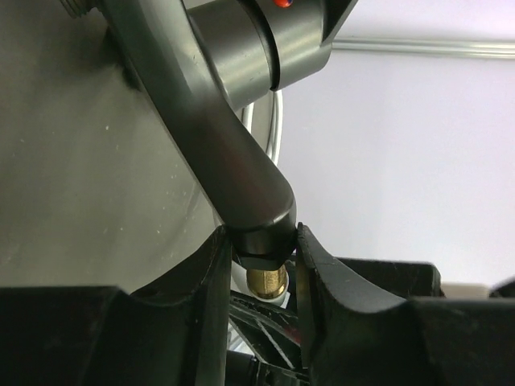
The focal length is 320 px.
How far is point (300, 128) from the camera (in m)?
0.834
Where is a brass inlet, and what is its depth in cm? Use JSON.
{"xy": [267, 285], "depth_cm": 15.4}
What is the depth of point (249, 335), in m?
0.198
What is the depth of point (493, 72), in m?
0.773
